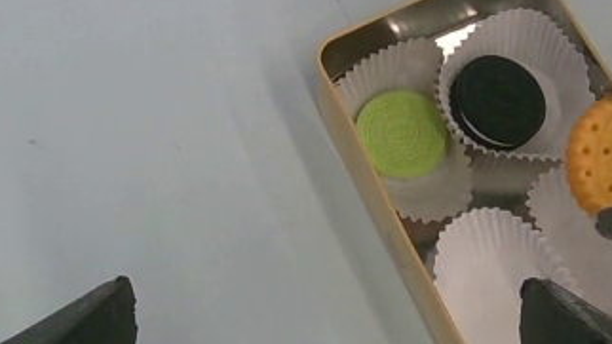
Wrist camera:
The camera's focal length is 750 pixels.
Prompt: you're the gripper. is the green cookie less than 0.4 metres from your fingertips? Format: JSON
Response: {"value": true}

